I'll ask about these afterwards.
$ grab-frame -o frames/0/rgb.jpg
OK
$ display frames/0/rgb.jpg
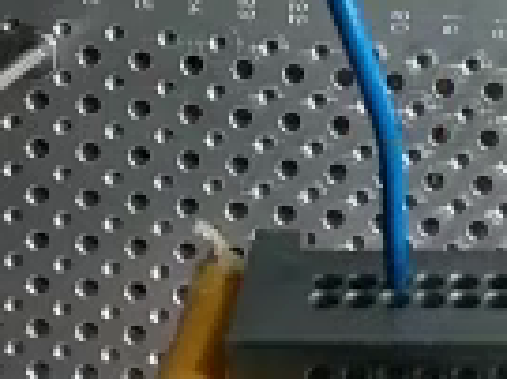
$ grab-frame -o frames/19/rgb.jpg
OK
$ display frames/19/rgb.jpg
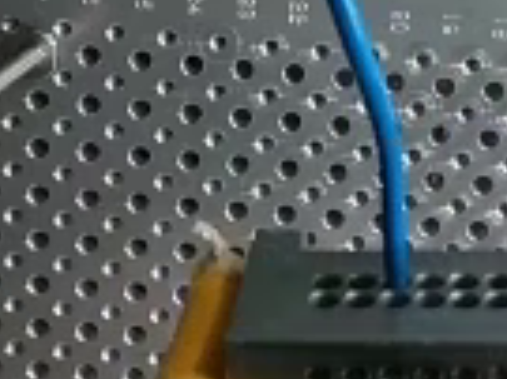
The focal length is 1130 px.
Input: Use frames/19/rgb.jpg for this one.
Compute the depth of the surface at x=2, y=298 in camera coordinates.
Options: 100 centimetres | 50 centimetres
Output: 50 centimetres
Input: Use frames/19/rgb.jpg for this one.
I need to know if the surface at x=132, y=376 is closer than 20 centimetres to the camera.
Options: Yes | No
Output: No
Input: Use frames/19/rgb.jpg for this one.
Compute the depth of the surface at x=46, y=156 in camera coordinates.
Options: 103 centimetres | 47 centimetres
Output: 47 centimetres
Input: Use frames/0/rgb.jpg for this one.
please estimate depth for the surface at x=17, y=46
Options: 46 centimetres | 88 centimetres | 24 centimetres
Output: 46 centimetres
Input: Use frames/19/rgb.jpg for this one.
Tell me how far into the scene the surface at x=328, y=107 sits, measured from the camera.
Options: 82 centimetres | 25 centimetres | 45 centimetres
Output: 45 centimetres
